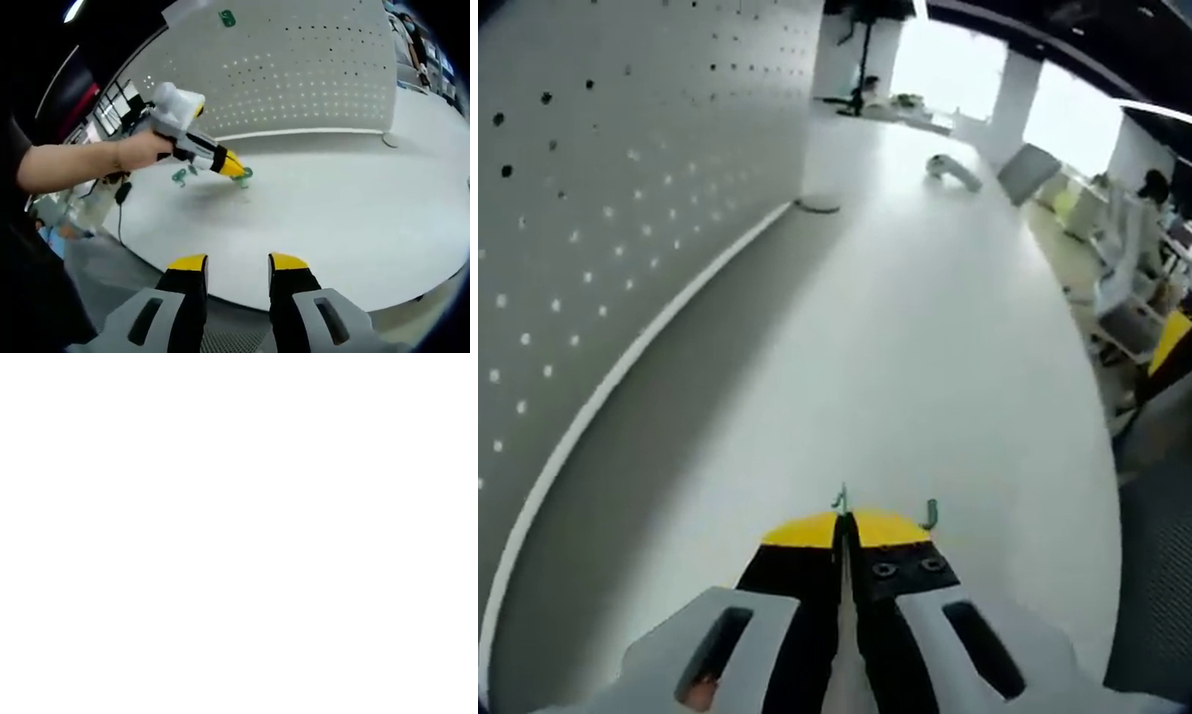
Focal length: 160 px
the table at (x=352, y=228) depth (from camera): 17.5cm
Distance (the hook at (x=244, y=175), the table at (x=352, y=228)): 20.6cm
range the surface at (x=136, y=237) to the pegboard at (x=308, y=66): 55.5cm
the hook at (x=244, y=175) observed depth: 28.3cm
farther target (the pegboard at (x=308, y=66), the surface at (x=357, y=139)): the surface at (x=357, y=139)
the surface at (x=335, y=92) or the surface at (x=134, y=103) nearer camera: the surface at (x=335, y=92)
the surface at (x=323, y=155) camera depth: 28.5cm
